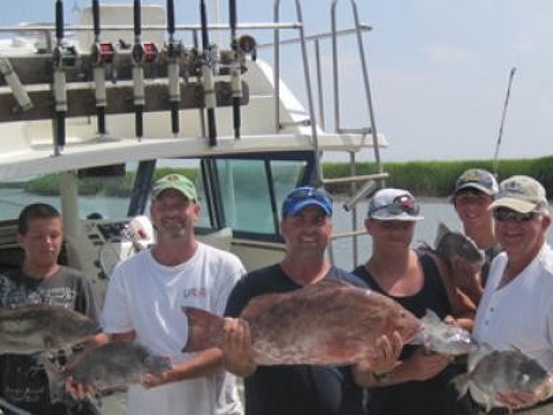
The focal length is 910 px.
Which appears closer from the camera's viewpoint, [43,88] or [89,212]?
[43,88]

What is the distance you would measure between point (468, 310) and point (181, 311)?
1209 millimetres

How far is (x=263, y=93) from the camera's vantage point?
22.8 ft

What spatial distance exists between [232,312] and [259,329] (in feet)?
0.82

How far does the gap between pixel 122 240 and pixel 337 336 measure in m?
3.37

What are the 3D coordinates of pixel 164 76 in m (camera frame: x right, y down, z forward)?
(-0.73, -0.85, 6.01)

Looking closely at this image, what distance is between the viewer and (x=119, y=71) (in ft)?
19.3

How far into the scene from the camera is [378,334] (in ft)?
10.4

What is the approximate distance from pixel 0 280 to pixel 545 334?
243 cm

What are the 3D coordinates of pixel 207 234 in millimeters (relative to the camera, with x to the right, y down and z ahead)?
(-545, 217, 7168)

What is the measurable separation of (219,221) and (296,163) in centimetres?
93

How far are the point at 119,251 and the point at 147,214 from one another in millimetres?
850

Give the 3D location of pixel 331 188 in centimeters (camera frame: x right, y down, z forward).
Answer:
(38, -13, 618)

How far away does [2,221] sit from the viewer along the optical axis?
696 centimetres

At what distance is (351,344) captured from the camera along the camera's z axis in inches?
125

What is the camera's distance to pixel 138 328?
3.82 meters

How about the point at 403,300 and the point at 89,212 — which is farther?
the point at 89,212

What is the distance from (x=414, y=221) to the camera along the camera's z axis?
11.4 ft

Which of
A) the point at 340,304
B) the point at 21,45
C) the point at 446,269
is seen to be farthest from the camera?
the point at 21,45

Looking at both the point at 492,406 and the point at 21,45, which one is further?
the point at 21,45

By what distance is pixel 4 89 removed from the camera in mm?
5202

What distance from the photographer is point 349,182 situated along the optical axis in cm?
587

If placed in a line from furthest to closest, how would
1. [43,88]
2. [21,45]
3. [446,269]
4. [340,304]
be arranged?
[21,45] > [43,88] > [446,269] > [340,304]
